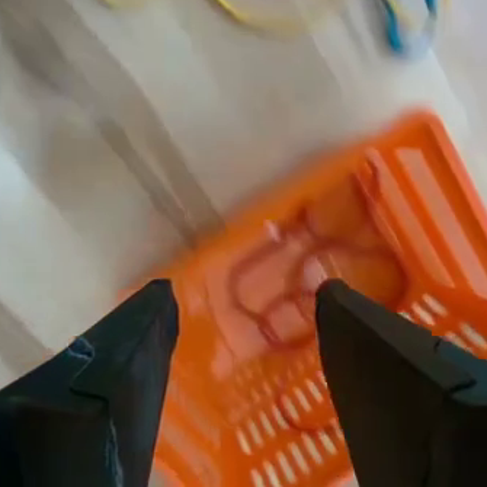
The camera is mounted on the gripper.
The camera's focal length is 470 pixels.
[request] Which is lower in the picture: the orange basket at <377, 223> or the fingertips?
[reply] the fingertips
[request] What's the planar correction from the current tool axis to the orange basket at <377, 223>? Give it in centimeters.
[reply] 6.8cm to the right; 2.2cm down
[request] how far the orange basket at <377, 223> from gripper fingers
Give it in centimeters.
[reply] approximately 13.2cm
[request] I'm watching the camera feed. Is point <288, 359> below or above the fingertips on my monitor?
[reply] below
